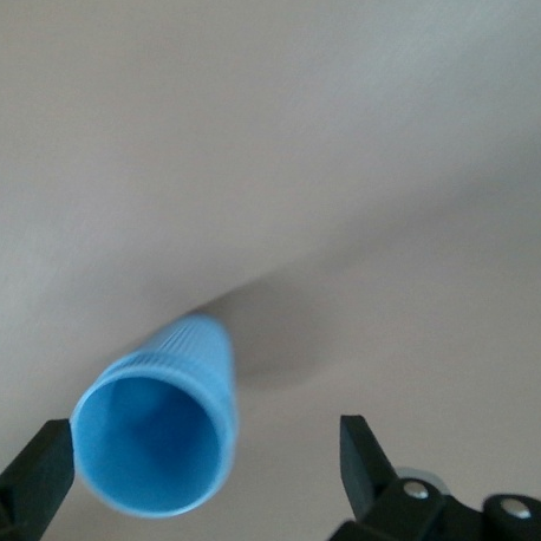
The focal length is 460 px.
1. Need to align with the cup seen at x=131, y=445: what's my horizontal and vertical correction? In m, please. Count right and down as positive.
(-0.048, +0.055)
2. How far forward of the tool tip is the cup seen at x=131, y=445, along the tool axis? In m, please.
0.086
